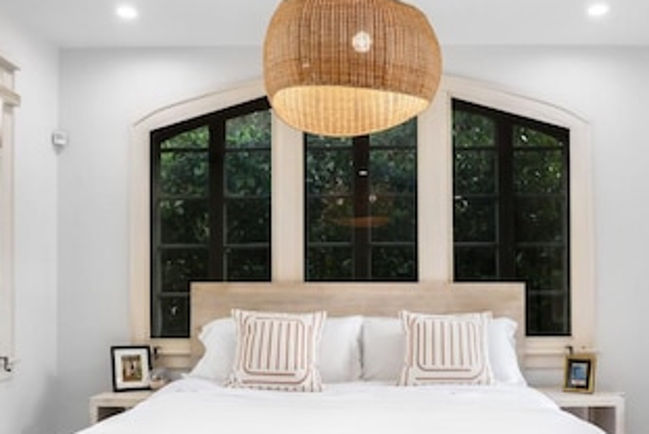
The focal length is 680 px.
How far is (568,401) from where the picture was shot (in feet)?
11.2

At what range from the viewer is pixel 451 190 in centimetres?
410

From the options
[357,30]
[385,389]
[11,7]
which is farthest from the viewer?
[11,7]

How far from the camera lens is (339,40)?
228cm

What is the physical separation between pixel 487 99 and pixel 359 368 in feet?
5.89

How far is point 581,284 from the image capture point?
397cm

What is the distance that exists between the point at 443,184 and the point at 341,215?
0.63 meters

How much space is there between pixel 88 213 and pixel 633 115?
3294 mm

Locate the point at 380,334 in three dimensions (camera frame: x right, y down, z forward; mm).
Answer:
(298, 621, 3526)

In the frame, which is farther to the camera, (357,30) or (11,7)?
(11,7)

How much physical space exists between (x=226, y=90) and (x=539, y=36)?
6.05ft

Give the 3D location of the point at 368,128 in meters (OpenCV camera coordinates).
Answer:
(0.17, -0.34, 2.72)

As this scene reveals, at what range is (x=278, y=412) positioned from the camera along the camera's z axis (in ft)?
8.22

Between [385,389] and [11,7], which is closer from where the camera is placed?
[385,389]

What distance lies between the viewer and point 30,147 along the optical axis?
12.8 feet

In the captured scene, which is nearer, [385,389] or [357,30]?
[357,30]

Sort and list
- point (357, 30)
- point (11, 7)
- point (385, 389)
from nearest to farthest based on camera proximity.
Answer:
point (357, 30)
point (385, 389)
point (11, 7)

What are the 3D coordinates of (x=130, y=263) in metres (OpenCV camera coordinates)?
(-1.15, 0.29, 4.12)

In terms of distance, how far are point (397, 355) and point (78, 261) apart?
2022 mm

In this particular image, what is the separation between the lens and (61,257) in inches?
164

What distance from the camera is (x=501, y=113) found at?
418 cm

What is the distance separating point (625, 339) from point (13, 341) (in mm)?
3418

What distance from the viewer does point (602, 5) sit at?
11.9 feet
